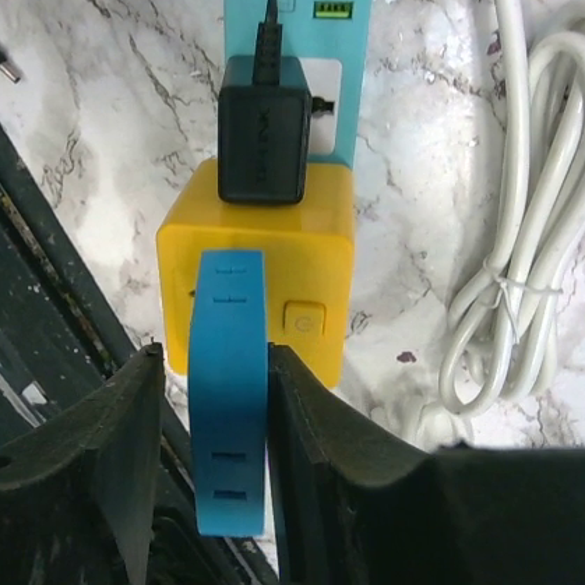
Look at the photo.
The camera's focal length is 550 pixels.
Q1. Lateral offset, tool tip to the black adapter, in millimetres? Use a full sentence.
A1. For the fingers to line up with the black adapter, the hand should shift 13 millimeters right.

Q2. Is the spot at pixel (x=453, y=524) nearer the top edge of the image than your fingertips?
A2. No.

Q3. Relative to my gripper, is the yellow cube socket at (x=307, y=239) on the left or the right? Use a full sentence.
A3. The yellow cube socket at (x=307, y=239) is positioned to the gripper's right.

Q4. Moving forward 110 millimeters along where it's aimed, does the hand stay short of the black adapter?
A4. No

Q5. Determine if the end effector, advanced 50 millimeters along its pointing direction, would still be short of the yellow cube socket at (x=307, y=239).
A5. No

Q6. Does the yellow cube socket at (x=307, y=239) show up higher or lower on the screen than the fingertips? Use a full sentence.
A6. In the image, the yellow cube socket at (x=307, y=239) appears higher than the fingertips.

